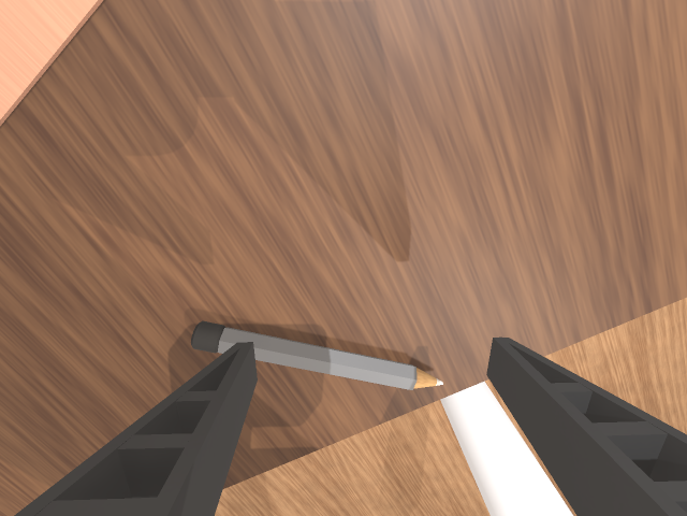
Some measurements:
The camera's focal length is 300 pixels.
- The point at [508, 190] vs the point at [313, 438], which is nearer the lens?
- the point at [508, 190]
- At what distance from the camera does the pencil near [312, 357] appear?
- 11.5 centimeters
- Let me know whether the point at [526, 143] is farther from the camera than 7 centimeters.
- yes
